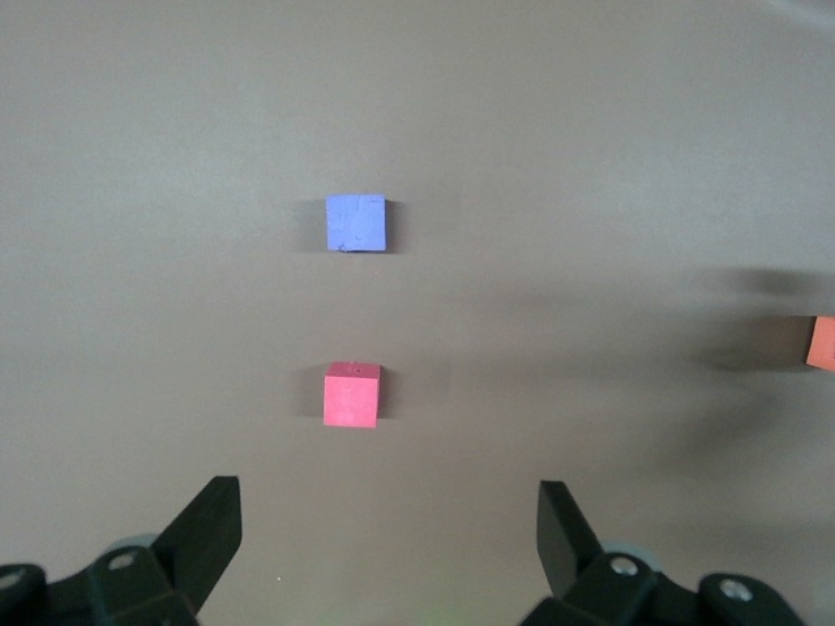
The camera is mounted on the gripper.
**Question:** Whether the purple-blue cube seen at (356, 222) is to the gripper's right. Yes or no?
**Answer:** No

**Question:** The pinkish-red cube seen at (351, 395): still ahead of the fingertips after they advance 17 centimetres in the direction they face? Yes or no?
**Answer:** Yes

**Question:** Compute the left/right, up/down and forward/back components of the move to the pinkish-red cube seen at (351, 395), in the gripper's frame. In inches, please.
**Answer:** Left: 2.7 inches, then down: 2.4 inches, then forward: 15.9 inches

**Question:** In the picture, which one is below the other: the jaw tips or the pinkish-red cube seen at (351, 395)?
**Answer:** The jaw tips

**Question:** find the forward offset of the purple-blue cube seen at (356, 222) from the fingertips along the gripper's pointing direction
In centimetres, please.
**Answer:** ~38.8 centimetres

